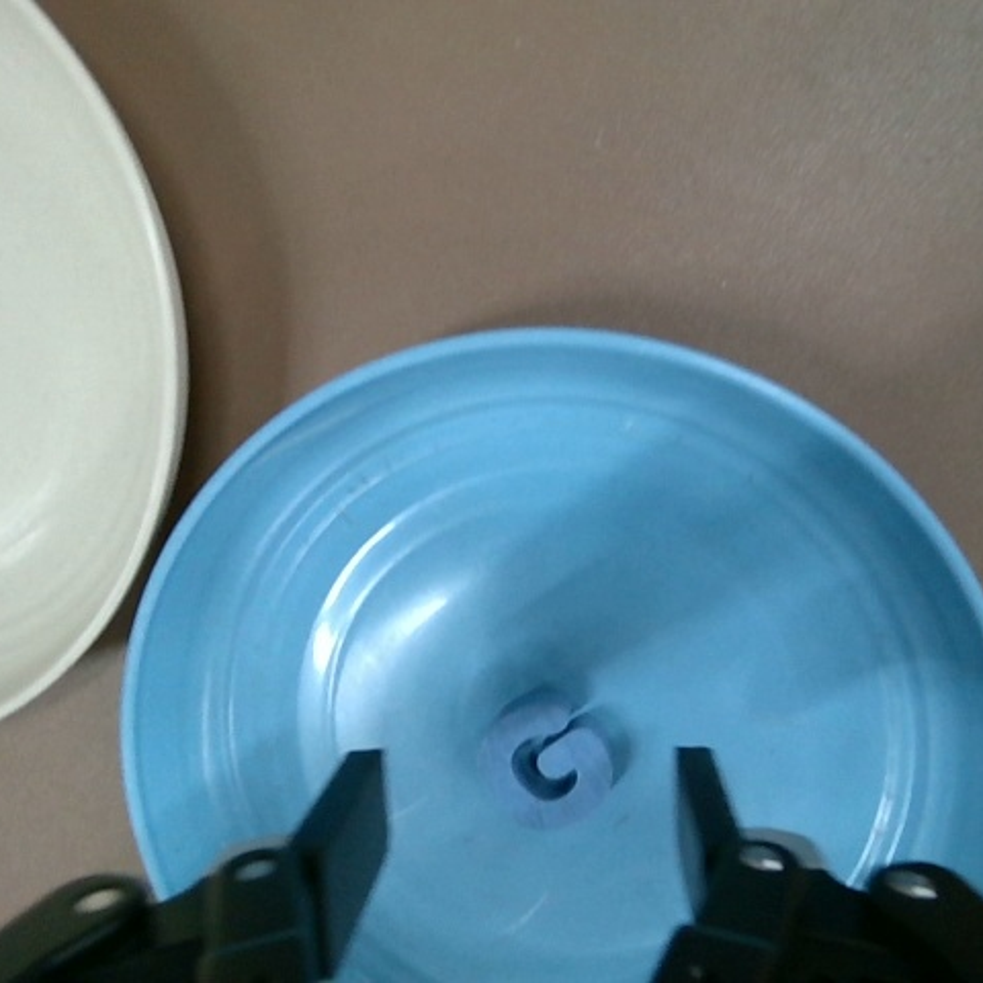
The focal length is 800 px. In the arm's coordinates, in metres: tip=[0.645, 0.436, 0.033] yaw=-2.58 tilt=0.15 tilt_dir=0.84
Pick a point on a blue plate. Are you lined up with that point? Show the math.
Blue plate: pixel (822, 535)
Going straight down, the gripper lands at: (545, 737)
Offset right in the image ≈ 0.061 m
Offset up in the image ≈ 0.049 m
Image right, in the arm's axes = (cos(yaw), sin(yaw)) = (cos(-2.58), sin(-2.58)) = (-0.846, -0.533)
Image up, in the arm's axes = (-sin(yaw), cos(yaw)) = (0.533, -0.846)
Move = offset right · image right + offset up · image up = 0.061 · (-0.846, -0.533) + 0.049 · (0.533, -0.846) = (-0.025, -0.074) m
Target = tip + move = (0.645, 0.436) + (-0.025, -0.074) = (0.620, 0.362) m
Distance to move = √((-0.025)² + (-0.074)²) = 0.078 m
Lined up (within 0.02 m)? 0.078 ≥ 0.02, so no
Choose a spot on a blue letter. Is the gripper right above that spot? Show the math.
Blue letter: pixel (556, 758)
Going straight down, the gripper lands at: (545, 737)
Offset right in the image ≈ 0.002 m
Offset up in the image ≈ -0.004 m
Image right, in the arm's axes = (cos(yaw), sin(yaw)) = (cos(-2.58), sin(-2.58)) = (-0.846, -0.533)
Image up, in the arm's axes = (-sin(yaw), cos(yaw)) = (0.533, -0.846)
Move = offset right · image right + offset up · image up = 0.002 · (-0.846, -0.533) + (-0.004) · (0.533, -0.846) = (-0.004, 0.002) m
Target = tip + move = (0.645, 0.436) + (-0.004, 0.002) = (0.641, 0.438) m
Distance to move = √((-0.004)² + 0.002²) = 0.004 m
Lined up (within 0.02 m)? 0.004 < 0.02, so yes
